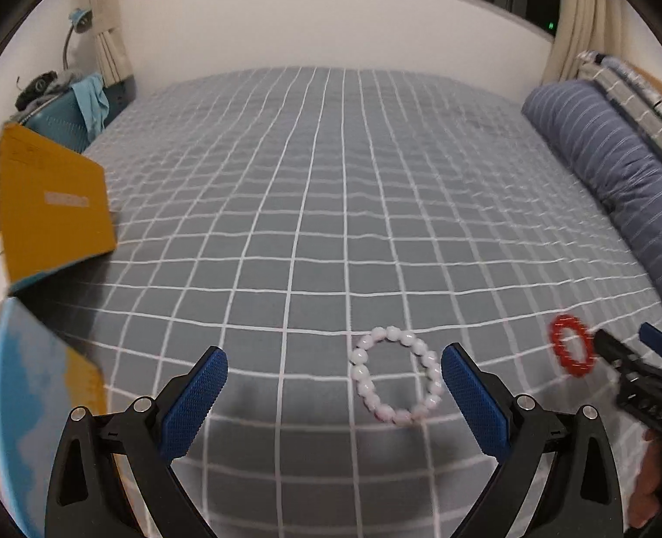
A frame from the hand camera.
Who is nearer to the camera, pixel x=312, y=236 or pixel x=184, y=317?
pixel x=184, y=317

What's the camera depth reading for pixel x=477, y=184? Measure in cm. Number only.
37.8

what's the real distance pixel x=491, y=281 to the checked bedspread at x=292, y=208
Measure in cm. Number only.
23.4

